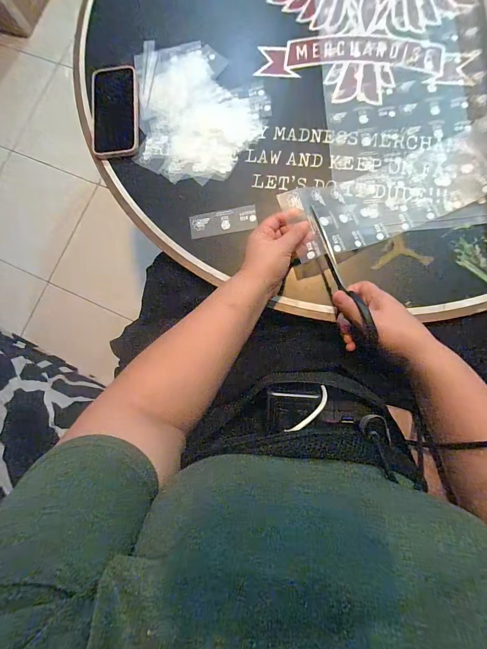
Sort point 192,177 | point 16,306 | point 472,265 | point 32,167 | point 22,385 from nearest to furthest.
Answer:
point 472,265 < point 192,177 < point 22,385 < point 32,167 < point 16,306

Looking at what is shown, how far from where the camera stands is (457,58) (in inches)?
18.14

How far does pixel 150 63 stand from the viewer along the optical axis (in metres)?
0.51

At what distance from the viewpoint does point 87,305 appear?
107.0cm

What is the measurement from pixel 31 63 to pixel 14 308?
1122mm

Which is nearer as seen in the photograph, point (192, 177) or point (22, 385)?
point (192, 177)

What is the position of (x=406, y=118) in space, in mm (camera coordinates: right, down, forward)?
(245, -309, 458)

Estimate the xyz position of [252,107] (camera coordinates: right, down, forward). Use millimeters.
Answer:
(15, -346, 486)

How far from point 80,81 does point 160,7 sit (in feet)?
0.63

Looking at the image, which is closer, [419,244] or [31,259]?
[419,244]

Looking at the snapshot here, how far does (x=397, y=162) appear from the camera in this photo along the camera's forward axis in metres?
0.45

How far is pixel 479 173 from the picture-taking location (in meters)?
0.43

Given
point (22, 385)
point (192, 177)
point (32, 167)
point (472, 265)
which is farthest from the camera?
point (32, 167)

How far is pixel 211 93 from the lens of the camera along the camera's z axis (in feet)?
1.62

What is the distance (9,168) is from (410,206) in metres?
1.57

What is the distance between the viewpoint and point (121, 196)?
49.4 centimetres

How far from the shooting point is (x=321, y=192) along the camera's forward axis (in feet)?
1.43

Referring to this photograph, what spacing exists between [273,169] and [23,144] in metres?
1.55

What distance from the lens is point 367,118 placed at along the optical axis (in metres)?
0.47

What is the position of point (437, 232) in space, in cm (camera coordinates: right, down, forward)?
(27.3, -13.0, 43.2)

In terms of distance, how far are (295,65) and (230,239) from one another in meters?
0.30

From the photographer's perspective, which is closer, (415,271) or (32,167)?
(415,271)

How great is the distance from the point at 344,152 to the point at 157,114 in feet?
1.00
